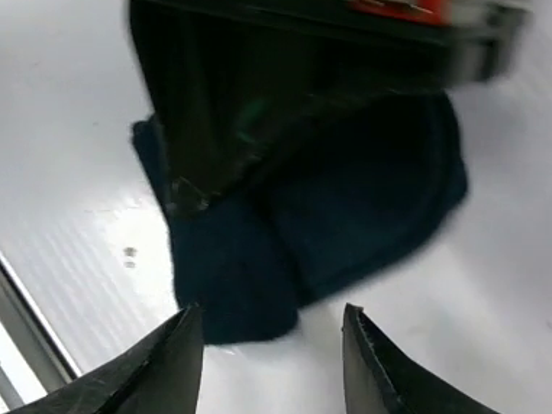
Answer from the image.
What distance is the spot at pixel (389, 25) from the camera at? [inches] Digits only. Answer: 4.7
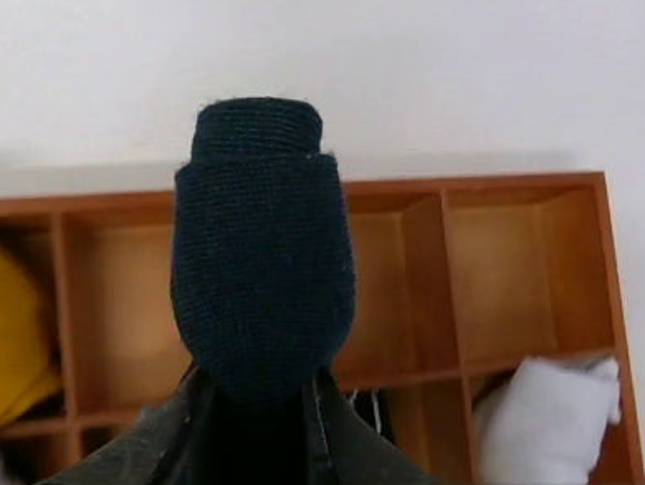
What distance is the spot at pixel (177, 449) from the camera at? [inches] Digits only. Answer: 3.5
